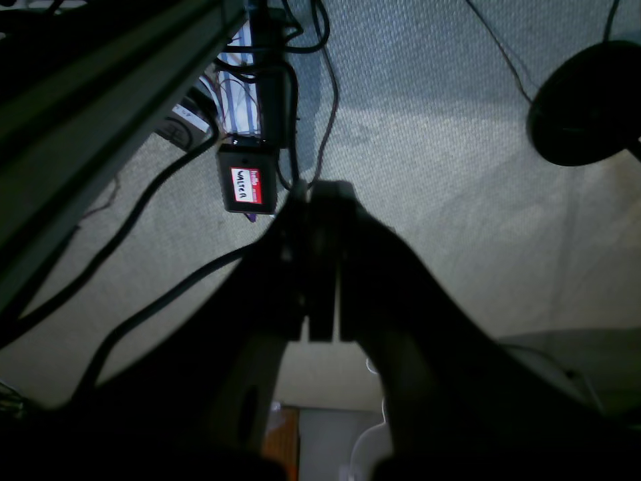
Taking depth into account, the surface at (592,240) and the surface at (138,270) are 0.754 metres apart.
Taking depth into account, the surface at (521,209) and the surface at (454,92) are 0.224 metres apart.
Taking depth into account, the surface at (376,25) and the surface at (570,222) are 0.427 metres apart.
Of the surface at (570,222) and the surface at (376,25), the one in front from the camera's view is the surface at (376,25).
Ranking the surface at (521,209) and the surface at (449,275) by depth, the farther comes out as the surface at (449,275).
